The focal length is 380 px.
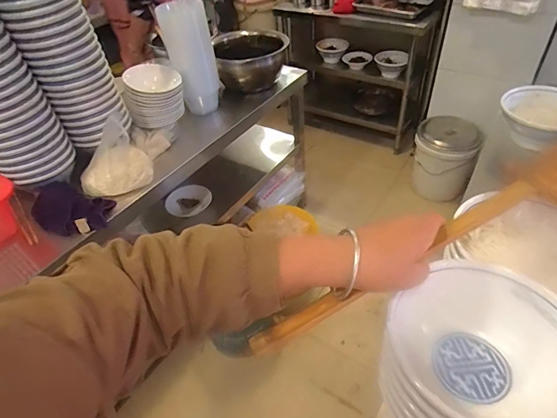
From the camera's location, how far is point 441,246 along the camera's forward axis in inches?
15.64

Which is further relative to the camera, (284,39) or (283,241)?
(284,39)

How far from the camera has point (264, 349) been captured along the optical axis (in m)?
0.370

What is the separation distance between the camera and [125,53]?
2.049m

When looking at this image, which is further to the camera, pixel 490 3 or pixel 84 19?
pixel 490 3

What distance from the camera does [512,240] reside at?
562 mm

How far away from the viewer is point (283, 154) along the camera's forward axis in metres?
1.811

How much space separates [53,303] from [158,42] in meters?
1.659

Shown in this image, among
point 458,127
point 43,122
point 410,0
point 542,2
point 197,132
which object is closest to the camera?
point 43,122

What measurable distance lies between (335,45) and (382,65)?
371 mm

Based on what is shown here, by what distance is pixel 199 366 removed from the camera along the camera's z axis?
1.545m

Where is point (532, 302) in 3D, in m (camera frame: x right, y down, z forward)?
(0.284, 0.105, 0.421)

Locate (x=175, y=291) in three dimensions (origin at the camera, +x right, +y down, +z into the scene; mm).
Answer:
(-93, 74, 342)

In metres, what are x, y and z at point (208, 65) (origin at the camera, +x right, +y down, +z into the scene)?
(-0.248, -0.508, 1.338)

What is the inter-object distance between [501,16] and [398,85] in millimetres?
609

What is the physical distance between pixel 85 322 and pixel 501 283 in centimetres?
42.7

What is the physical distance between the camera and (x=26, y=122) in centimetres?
88.4

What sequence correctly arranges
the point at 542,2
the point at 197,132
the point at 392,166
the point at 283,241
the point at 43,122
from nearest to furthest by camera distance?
the point at 283,241, the point at 43,122, the point at 197,132, the point at 542,2, the point at 392,166

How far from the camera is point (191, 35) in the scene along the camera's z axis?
132.4 cm

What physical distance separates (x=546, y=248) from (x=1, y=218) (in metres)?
1.150

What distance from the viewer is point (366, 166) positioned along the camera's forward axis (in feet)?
8.337

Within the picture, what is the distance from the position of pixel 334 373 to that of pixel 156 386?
701 mm

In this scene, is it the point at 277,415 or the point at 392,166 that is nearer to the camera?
the point at 277,415
